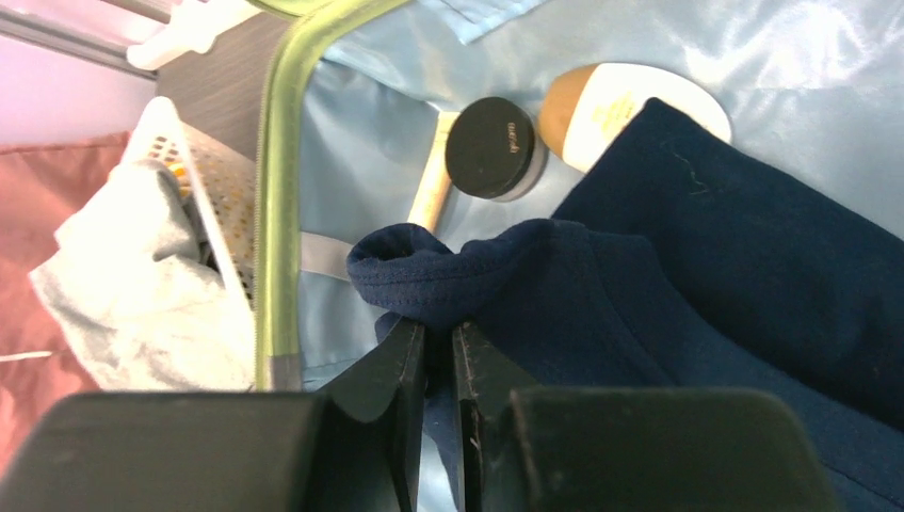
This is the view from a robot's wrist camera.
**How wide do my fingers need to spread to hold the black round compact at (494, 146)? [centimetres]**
6.5 centimetres.

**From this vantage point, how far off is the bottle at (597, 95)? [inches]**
9.7 inches.

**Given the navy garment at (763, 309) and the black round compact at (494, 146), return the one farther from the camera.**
The black round compact.

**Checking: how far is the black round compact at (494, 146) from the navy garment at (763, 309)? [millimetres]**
165 millimetres.

